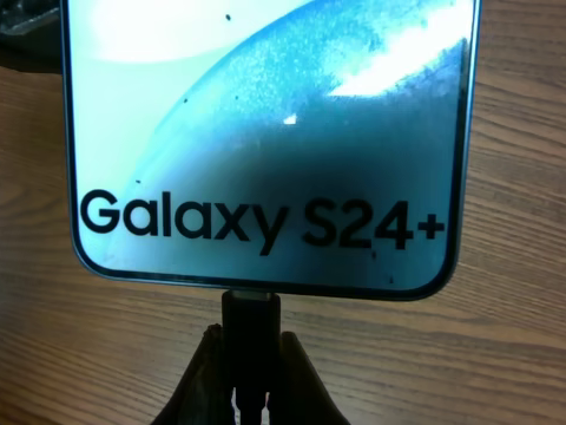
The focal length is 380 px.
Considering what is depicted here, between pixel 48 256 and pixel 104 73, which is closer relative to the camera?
pixel 104 73

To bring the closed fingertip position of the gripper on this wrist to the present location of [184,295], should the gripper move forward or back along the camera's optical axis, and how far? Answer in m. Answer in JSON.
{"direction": "forward", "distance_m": 0.197}

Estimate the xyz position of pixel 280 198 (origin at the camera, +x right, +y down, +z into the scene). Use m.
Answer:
(-0.001, -0.002, 0.068)

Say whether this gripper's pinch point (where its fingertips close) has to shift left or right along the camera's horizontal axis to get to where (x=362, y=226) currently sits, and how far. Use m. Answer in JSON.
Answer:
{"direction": "right", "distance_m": 0.019}

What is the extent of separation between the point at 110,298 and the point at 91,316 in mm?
24

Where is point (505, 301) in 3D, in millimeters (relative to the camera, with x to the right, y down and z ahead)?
(150, 60, 264)

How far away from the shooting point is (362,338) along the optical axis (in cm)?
27.6

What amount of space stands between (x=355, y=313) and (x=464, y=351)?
0.08 m

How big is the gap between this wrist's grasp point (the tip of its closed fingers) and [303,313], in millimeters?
191

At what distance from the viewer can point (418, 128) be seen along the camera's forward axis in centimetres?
6.5

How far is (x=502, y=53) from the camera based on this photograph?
10.27 inches

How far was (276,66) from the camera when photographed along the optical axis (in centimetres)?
6.5

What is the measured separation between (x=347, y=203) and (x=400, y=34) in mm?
29

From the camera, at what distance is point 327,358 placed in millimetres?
279

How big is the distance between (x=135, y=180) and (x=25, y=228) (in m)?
0.30

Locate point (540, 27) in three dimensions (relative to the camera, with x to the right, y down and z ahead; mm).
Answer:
(170, -122, 258)

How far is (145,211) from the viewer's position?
71 mm

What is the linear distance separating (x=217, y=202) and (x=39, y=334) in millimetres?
323

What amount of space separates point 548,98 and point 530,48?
1.39 inches

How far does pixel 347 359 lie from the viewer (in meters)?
0.28

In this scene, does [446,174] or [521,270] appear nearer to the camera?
[446,174]

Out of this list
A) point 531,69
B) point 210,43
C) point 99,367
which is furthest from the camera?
point 99,367

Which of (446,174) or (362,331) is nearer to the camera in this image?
(446,174)

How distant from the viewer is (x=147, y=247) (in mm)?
72

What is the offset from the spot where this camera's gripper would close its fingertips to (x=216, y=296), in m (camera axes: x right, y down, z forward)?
(-0.046, 0.029, 0.193)

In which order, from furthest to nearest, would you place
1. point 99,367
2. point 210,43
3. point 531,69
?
point 99,367, point 531,69, point 210,43

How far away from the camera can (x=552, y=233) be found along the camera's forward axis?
0.851ft
